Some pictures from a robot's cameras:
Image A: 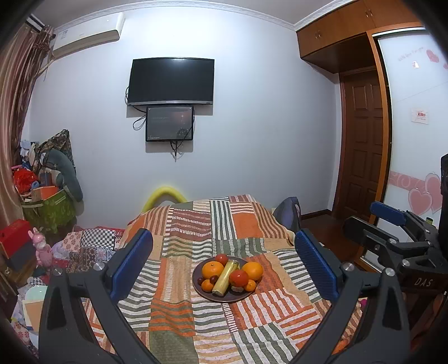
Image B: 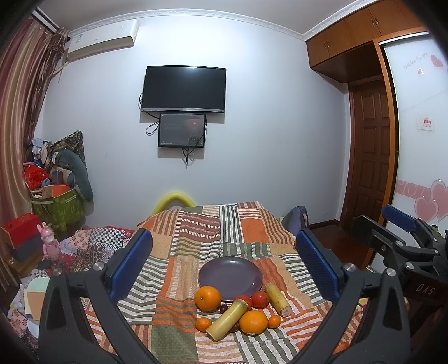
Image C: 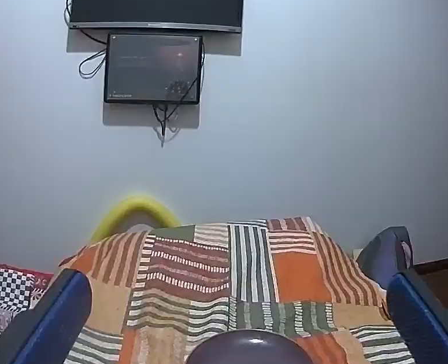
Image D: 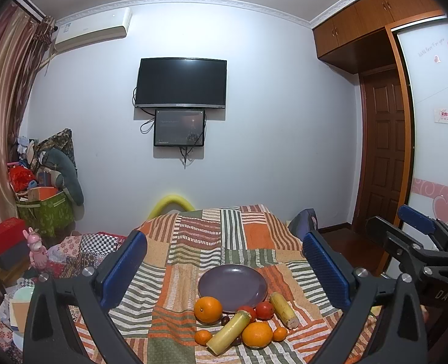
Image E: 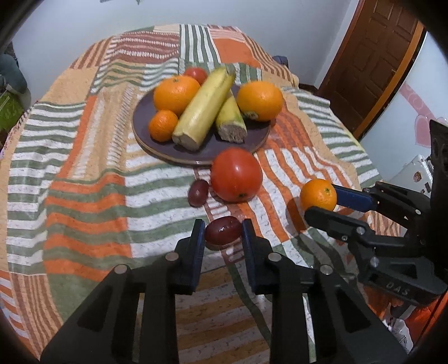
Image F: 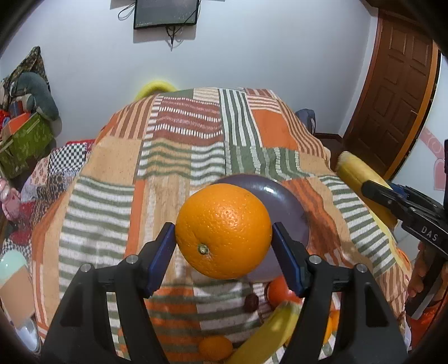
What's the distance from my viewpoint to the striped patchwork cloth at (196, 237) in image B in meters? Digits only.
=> 0.67
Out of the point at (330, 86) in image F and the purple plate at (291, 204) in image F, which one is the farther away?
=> point at (330, 86) in image F
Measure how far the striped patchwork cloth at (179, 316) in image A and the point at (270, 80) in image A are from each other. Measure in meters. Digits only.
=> 1.90
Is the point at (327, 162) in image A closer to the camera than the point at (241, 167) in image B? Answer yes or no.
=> no
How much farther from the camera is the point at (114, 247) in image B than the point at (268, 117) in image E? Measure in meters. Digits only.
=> 0.55
